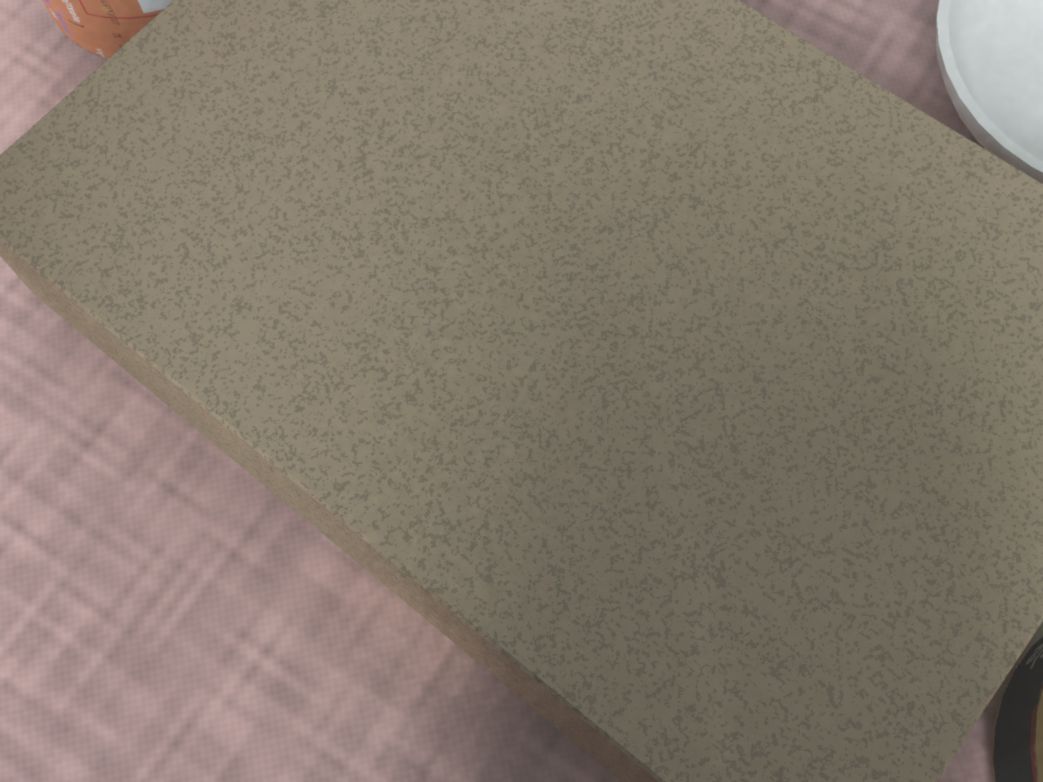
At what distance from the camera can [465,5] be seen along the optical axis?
30.5cm

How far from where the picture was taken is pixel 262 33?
303 millimetres

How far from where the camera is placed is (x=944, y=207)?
0.918 ft

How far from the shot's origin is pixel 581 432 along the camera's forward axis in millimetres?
261

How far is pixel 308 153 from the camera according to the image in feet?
0.949

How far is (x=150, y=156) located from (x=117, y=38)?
0.079 metres

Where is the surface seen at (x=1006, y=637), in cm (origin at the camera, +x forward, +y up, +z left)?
(24.3, -5.0, -9.8)

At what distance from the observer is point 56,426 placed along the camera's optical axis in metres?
0.321

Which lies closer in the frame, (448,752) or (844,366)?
(844,366)

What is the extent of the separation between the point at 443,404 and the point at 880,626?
0.336 feet

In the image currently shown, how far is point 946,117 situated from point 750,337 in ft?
0.423

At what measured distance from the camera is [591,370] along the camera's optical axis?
26.6 centimetres

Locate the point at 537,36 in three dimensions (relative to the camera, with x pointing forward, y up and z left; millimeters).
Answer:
(301, 89, -4)

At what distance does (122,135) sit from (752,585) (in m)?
0.182

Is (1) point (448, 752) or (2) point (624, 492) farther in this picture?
(1) point (448, 752)

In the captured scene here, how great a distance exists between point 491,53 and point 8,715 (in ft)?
0.658

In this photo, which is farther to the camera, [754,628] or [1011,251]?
[1011,251]

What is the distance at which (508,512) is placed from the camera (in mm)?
255

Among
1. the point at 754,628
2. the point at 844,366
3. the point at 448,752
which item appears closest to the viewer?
the point at 754,628

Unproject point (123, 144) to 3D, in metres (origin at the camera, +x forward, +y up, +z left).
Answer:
(0.291, 0.060, 0.096)

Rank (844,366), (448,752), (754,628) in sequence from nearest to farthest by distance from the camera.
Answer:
(754,628) → (844,366) → (448,752)

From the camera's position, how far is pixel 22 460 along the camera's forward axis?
0.317 meters

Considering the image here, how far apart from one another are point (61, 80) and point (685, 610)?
0.250 metres
